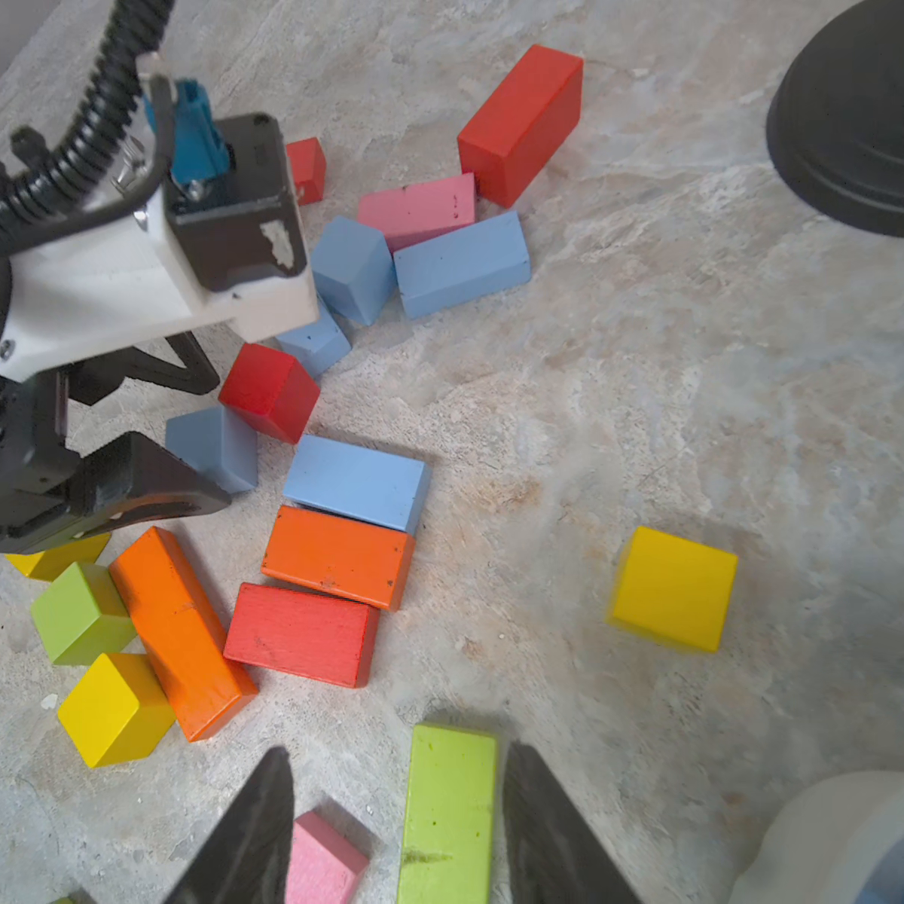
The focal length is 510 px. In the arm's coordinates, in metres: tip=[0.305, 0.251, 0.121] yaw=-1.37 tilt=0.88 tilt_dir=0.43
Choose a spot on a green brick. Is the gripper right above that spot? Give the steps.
Green brick: at (448, 814)
Spot straight below the gripper: (472, 739)
Offset right in the picture ≈ -0.009 m
Offset up in the picture ≈ -0.023 m
Picture right, in the arm's axes = (cos(yaw), sin(yaw)) = (cos(-1.37), sin(-1.37)) = (0.199, -0.980)
Picture up, in the arm's axes = (-sin(yaw), cos(yaw)) = (0.980, 0.199)
Move = offset right × picture right + offset up × picture up = -0.009 × (0.199, -0.980) + (-0.023) × (0.980, 0.199) = (-0.024, 0.004) m
New position = tip + move = (0.305, 0.251) + (-0.024, 0.004) = (0.281, 0.255) m
Distance to move = √((-0.024)² + 0.004²) = 0.024 m
Lined up (within 0.02 m)? 0.024 ≥ 0.02, so no
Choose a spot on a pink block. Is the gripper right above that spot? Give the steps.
Pink block: at (322, 857)
Spot straight below the gripper: (472, 739)
Offset right in the picture ≈ -0.055 m
Offset up in the picture ≈ -0.038 m
Picture right, in the arm's axes = (cos(yaw), sin(yaw)) = (cos(-1.37), sin(-1.37)) = (0.199, -0.980)
Picture up, in the arm's axes = (-sin(yaw), cos(yaw)) = (0.980, 0.199)
Move = offset right × picture right + offset up × picture up = -0.055 × (0.199, -0.980) + (-0.038) × (0.980, 0.199) = (-0.048, 0.046) m
New position = tip + move = (0.305, 0.251) + (-0.048, 0.046) = (0.257, 0.297) m
Distance to move = √((-0.048)² + 0.046²) = 0.066 m
Lined up (within 0.02 m)? 0.066 ≥ 0.02, so no
